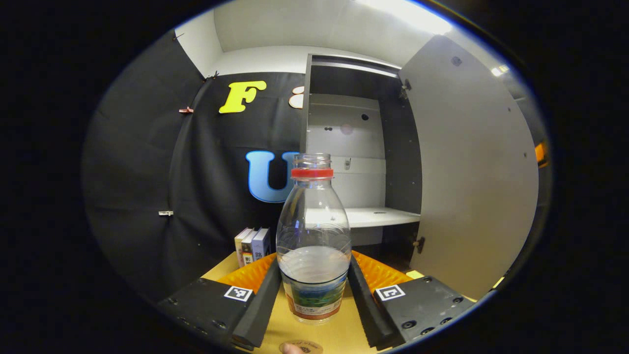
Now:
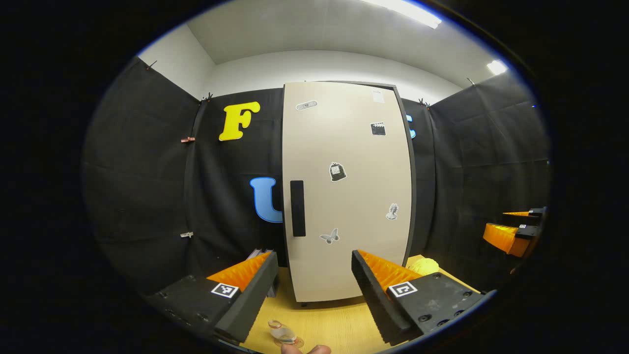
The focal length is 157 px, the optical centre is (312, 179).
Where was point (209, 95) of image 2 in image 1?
[216, 73]
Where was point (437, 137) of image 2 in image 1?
hidden
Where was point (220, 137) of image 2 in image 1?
[220, 110]
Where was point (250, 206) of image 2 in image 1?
[243, 182]
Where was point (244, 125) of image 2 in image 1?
[248, 100]
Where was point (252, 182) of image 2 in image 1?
[249, 155]
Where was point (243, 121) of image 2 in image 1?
[247, 96]
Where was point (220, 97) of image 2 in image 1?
[226, 76]
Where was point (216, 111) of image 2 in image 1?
[220, 87]
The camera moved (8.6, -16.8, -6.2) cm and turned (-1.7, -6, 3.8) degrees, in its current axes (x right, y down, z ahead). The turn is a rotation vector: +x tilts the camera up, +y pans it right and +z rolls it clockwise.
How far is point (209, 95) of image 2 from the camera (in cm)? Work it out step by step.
Match in image 1: (216, 73)
Lens distortion: too large to triangulate
Depth ≈ 91.9 cm
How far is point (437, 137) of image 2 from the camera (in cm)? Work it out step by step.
Match in image 1: hidden, so can't triangulate
Depth ≈ 96.2 cm
